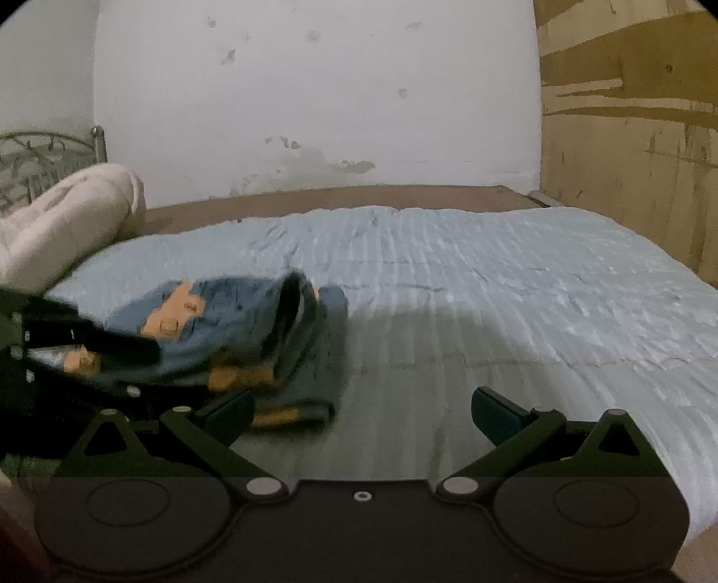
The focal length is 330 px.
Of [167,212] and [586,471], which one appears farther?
[167,212]

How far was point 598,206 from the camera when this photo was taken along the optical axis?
0.78 m

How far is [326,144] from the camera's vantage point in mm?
1262

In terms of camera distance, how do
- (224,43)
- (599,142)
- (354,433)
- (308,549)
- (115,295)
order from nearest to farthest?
(308,549) → (354,433) → (115,295) → (599,142) → (224,43)

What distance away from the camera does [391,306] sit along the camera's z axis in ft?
0.93

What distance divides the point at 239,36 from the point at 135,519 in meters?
1.64

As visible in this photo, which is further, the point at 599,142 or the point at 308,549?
the point at 599,142

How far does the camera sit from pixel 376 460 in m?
0.14

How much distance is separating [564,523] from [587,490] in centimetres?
1.1

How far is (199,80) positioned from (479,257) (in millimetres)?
1503

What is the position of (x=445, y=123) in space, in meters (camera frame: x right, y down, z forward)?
(0.334, -0.729, 1.168)

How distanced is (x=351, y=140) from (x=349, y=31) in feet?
1.61

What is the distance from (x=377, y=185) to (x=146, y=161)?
1.18 metres

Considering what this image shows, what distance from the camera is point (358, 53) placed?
1063 mm

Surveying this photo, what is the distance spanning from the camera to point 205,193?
4.598 ft

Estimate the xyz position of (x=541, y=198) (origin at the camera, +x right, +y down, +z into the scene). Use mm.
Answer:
(677, -407, 1089)

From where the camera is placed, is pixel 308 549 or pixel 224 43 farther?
pixel 224 43

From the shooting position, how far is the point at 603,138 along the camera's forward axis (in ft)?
2.25

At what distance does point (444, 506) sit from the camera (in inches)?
1.93

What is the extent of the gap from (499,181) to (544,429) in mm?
1394

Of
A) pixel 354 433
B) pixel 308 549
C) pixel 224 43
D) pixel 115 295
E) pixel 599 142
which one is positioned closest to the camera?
pixel 308 549

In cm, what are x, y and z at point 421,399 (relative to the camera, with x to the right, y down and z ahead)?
(3.2, 5.0, 17.4)

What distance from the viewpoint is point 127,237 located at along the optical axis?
2.777 feet
